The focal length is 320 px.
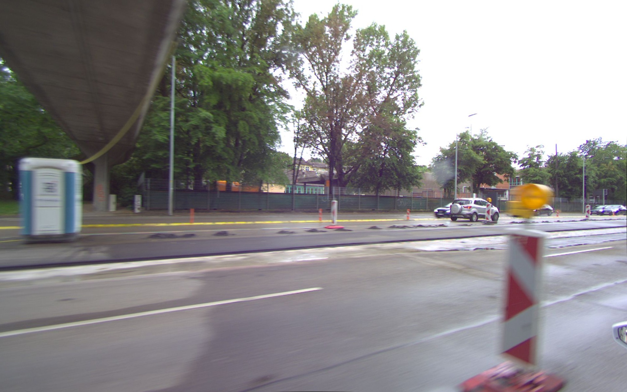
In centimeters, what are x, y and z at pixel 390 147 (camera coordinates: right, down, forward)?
(738, -484, 3191)

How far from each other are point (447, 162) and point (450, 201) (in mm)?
19464

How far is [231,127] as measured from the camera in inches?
932

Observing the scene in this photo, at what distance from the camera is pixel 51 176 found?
29.2 feet

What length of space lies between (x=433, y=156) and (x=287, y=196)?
2159 cm

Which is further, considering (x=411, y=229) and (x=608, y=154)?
(x=608, y=154)

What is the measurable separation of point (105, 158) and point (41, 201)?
630 inches

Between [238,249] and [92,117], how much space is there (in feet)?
39.5

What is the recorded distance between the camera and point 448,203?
71.9 ft

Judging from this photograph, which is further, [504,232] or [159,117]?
[159,117]

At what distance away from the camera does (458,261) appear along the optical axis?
7.49 metres

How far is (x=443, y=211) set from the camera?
2249 centimetres

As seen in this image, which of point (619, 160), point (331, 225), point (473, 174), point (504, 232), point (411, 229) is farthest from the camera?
point (619, 160)

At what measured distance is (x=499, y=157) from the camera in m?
41.3

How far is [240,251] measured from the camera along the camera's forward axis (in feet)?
27.9

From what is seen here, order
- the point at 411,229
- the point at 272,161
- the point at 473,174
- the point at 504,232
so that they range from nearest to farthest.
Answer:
the point at 504,232, the point at 411,229, the point at 272,161, the point at 473,174

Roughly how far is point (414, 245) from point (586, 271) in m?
4.22

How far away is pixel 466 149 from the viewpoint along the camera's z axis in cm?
4032

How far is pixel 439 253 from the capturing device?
8549mm

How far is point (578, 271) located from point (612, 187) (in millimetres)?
75674

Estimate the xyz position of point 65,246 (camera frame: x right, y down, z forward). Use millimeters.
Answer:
(-6402, 1179, 8209)

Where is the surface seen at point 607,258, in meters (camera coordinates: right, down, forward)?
(7.79, 1.53, 8.58)

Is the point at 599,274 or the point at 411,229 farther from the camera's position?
the point at 411,229
